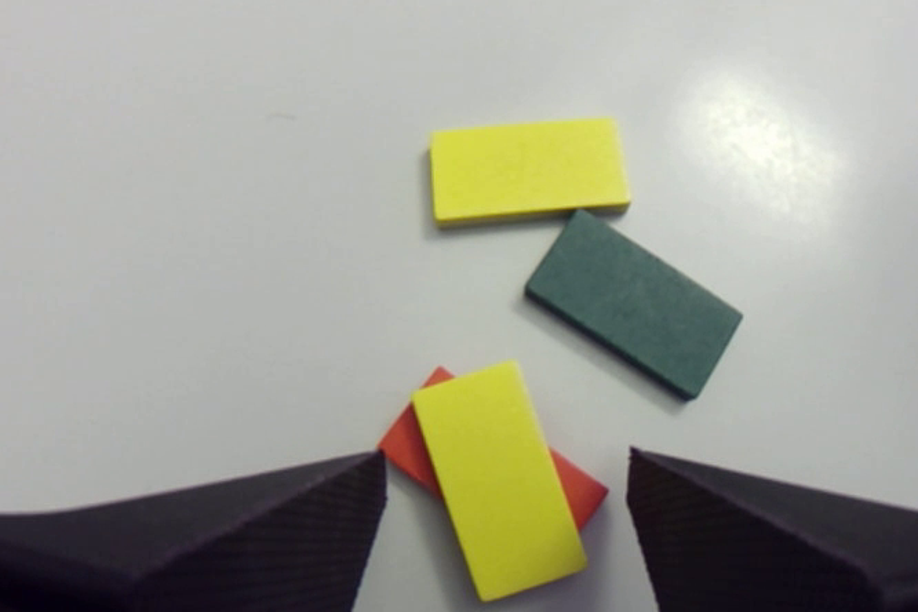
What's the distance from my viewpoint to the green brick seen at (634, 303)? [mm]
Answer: 125 mm
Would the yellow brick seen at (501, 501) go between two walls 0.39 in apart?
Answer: No
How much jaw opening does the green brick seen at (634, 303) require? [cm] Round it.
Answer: 2 cm
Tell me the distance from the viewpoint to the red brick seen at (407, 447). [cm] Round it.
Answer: 12 cm
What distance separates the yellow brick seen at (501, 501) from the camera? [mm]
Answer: 111 mm
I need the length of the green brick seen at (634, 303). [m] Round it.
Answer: 0.04 m
